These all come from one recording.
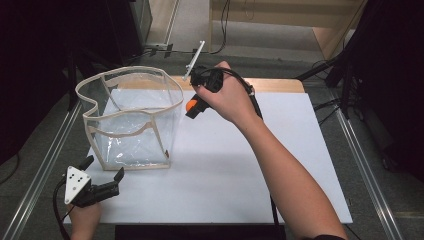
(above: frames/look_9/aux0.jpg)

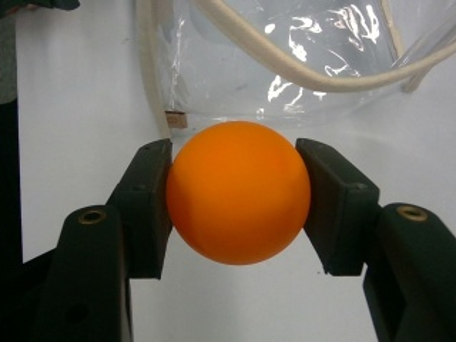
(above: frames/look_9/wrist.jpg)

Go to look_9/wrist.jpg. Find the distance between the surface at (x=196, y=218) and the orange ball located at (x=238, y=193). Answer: 1.4 cm.
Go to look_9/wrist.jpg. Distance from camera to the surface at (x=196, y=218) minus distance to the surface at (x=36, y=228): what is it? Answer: -22.1 cm.
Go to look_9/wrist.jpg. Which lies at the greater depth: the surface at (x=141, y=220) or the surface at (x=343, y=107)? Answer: The surface at (x=343, y=107).
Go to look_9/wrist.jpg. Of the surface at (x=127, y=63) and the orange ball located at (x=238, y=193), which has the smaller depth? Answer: The orange ball located at (x=238, y=193).
